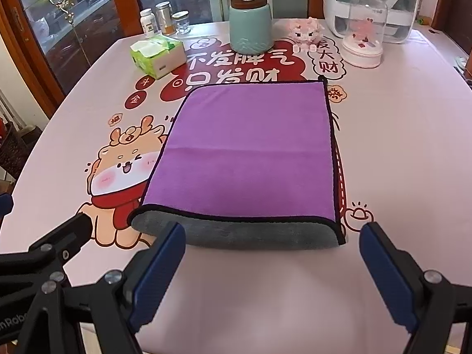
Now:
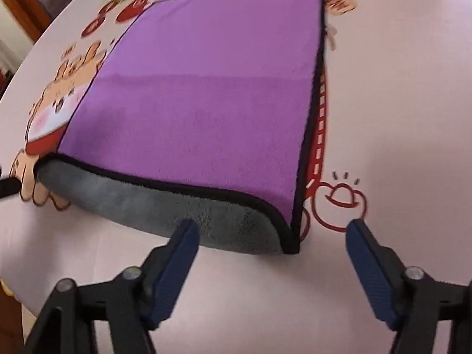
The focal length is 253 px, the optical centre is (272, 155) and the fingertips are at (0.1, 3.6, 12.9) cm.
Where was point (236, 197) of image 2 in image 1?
[308, 219]
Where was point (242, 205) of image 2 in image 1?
[314, 222]
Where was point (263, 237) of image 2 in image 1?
[327, 237]
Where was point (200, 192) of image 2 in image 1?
[284, 219]
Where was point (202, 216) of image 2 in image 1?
[291, 232]
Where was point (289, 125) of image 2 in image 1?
[324, 179]
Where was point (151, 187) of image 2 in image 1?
[250, 221]
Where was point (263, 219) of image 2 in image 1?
[326, 228]
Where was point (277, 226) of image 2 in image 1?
[335, 230]
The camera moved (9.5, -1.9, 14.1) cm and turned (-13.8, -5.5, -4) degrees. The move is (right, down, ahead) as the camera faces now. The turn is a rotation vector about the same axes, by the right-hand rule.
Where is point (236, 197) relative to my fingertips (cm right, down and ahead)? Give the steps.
Same point in image 1: (308, 219)
Lens distortion: small
Corrected for the turn = (308, 219) rotated by (13.8, 5.5, 4) degrees = (329, 160)
Shift in x = 329 − 236 = 93 px
Pixels from centre = 329 − 272 = 57 px
Depth = (focal length × move right − pixels from centre × move ahead) ÷ shift = (253 × 9.5 − 57 × 14.1) ÷ 93 = (2403.5 − 803.7) ÷ 93 = 1599.8 ÷ 93 = 17.2 cm
Right of the camera = (x − centre x) × depth ÷ focal length = (236 − 272) × 17.2 ÷ 253 = -2.4 cm
Down from the camera = (y − centre y) × depth ÷ focal length = (197 − 155) × 17.2 ÷ 253 = 2.9 cm
From the fingertips = (right, down, depth) − fingertips = (-2.4, 2.9, 17.2) − (0.1, 3.6, 12.9) = (-2.5, -0.7, 4.3) cm
Would the fingertips close on that exact spot? no
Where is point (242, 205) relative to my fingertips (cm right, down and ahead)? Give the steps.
Same point in image 1: (314, 222)
Lens distortion: small
Corrected for the turn = (314, 222) rotated by (13.8, 5.5, 4) degrees = (335, 164)
Shift in x = 335 − 242 = 93 px
Pixels from centre = 335 − 272 = 63 px
Depth = (focal length × move right − pixels from centre × move ahead) ÷ shift = (253 × 9.5 − 63 × 14.1) ÷ 93 = (2403.5 − 888.3) ÷ 93 = 1515.2 ÷ 93 = 16.3 cm
Right of the camera = (x − centre x) × depth ÷ focal length = (242 − 272) × 16.3 ÷ 253 = -1.9 cm
Down from the camera = (y − centre y) × depth ÷ focal length = (205 − 155) × 16.3 ÷ 253 = 3.2 cm
From the fingertips = (right, down, depth) − fingertips = (-1.9, 3.2, 16.3) − (0.1, 3.6, 12.9) = (-2.0, -0.4, 3.4) cm
Would the fingertips close on that exact spot? no
